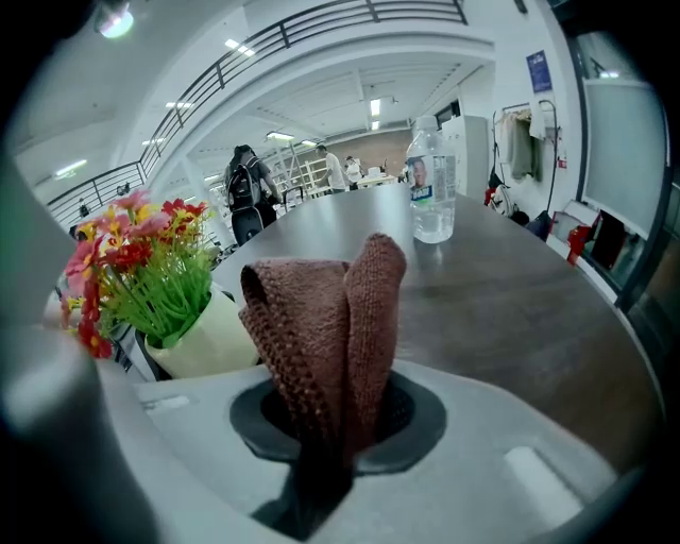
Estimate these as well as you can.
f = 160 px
Operator: Judge whether pixel (x=203, y=296) lies more than 0.074 metres away from the camera.
Robot: yep
Operator: Estimate the distance between the camera and pixel (x=408, y=157). Roughly is fine. Tell me briefly.
Robot: The image puts pixel (x=408, y=157) at a depth of 0.21 metres.
Operator: Verify: pixel (x=404, y=248) has smaller depth from the camera than pixel (x=206, y=287).
Robot: nope
Operator: Pixel (x=421, y=183): less than 0.14 metres from camera?
Robot: nope
Operator: How far does pixel (x=442, y=143) lie from the point of view of this shot? Roughly is fine. Tell me briefly.
Robot: The camera sees pixel (x=442, y=143) at a depth of 0.17 metres.
Operator: Estimate the real-world distance between pixel (x=203, y=296) and pixel (x=421, y=183). Roughly is fine. Answer in a sentence.
Robot: In the real scene, pixel (x=203, y=296) and pixel (x=421, y=183) are separated by 0.31 metres, point to point.
Operator: Determine the distance from pixel (x=404, y=248) to pixel (x=206, y=287). Roughly is fine. Tell me briefly.
Robot: distance from pixel (x=404, y=248) to pixel (x=206, y=287) is roughly 0.29 metres
